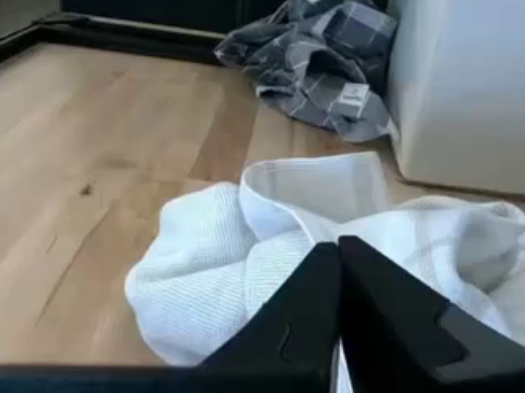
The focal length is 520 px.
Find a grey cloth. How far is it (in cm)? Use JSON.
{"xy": [311, 50], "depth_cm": 54.7}
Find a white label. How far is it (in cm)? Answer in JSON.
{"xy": [353, 91], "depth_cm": 53.6}
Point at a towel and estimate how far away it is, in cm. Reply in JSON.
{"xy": [243, 229], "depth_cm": 25.9}
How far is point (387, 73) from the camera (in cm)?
60.4
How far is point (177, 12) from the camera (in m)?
1.474
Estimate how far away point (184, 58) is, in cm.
74.7
